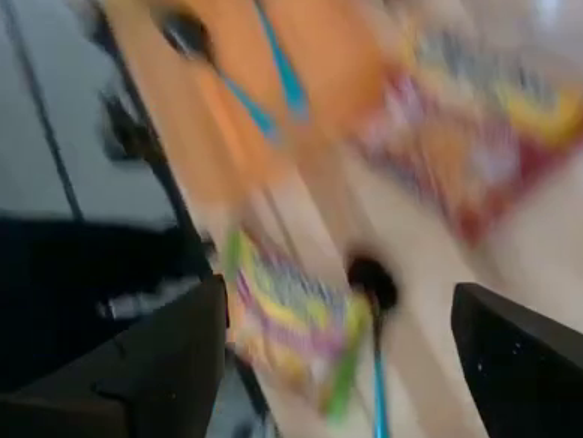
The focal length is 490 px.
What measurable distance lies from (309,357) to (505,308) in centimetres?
35.1

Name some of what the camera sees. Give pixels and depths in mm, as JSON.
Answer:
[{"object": "blue-handled spoon", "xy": [375, 336], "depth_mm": 384}, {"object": "green-yellow packet", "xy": [290, 314], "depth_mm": 429}]

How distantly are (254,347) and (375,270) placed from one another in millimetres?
148

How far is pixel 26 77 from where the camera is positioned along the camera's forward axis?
7.900ft

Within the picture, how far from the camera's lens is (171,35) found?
460 mm

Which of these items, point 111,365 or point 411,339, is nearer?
point 111,365

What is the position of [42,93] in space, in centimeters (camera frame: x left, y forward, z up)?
(118.5, 233.0, 59.6)

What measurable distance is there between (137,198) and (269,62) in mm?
1630

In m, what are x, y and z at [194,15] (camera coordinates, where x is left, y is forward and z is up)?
(0.093, 0.468, 0.194)

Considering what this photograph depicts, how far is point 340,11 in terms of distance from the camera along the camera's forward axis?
0.38 meters

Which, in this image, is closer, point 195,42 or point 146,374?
point 146,374

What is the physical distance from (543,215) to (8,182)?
282.5 centimetres

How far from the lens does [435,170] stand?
31.2 cm

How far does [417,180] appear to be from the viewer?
12.90 inches

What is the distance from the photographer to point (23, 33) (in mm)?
2404

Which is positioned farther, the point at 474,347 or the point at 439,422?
the point at 439,422

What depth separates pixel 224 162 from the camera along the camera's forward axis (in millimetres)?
465

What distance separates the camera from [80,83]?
6.995 feet
